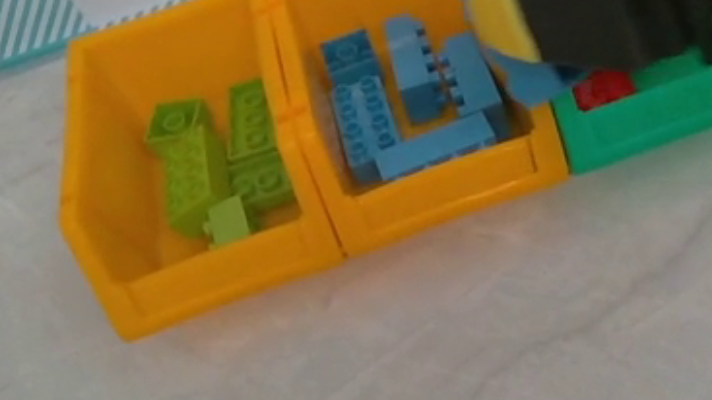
Q1. Which one, the blue lego at pixel (464, 134) or the light-blue lego at pixel (352, 61), is not the leftmost of the two?
A: the light-blue lego
B: the blue lego
A1. B: the blue lego

Q2. From the camera's view, a person staring at the blue lego at pixel (464, 134) hears 'look at the light-blue lego at pixel (352, 61)'. Which way do they turn, right or left?
A: left
B: right
A2. A: left

Q3. If you rotated this photo by 180 degrees, would the light-blue lego at pixel (352, 61) be the lower of the two, compared with the blue lego at pixel (464, 134)?
A: no
B: yes
A3. B: yes

Q4. In a horizontally flipped print of this photo, which half, left or right, should you tell a friend to check for the orange bin at pixel (154, 278)?
A: right
B: left
A4. A: right

Q5. In a coordinate system for this image where y increases upward, would the light-blue lego at pixel (352, 61) get a lower y value than the blue lego at pixel (464, 134)?
A: yes
B: no
A5. B: no

Q6. If the orange bin at pixel (154, 278) were knocked straight sideways toward the farther of the photo's left and right edges, which edge would it head for, left or right?
A: left
B: right
A6. B: right

